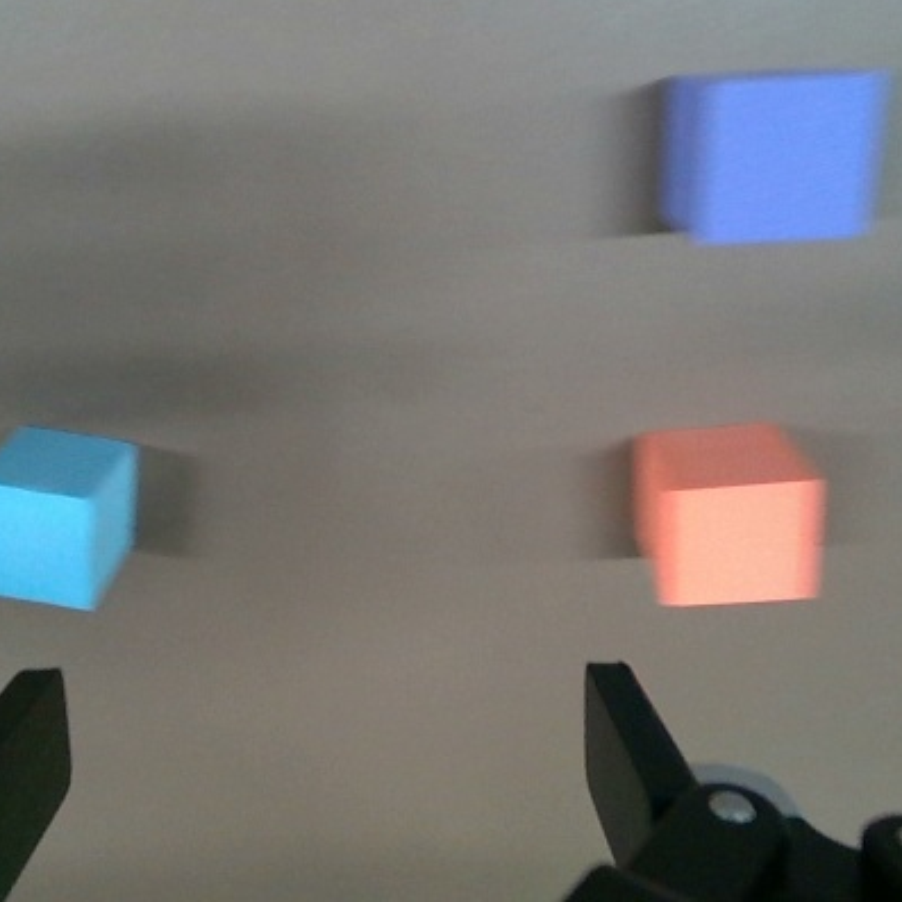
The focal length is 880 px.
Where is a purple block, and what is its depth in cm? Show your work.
Location: (775, 155)
Opposite edges: (771, 73), (776, 241)
Apparent size = √((776 - 771)² + (241 - 73)²) = 168 px
True size ≈ 6.2 cm
Depth = focal length × true size / apparent size = 880 × 6.2 / 168 = 32.5 cm
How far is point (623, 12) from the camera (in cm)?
36.4
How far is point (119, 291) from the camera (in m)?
0.423
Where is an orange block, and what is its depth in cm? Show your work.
Location: (732, 514)
Opposite edges: (725, 425), (736, 602)
Apparent size = √((736 - 725)² + (602 - 425)²) = 177 px
True size ≈ 8.3 cm
Depth = focal length × true size / apparent size = 880 × 8.3 / 177 = 41.3 cm
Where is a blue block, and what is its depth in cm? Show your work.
Location: (53, 519)
Opposite edges: (36, 601), (61, 433)
Apparent size = √((61 - 36)² + (601 - 433)²) = 170 px
True size ≈ 8.2 cm
Depth = focal length × true size / apparent size = 880 × 8.2 / 170 = 42.4 cm
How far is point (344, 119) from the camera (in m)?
0.387
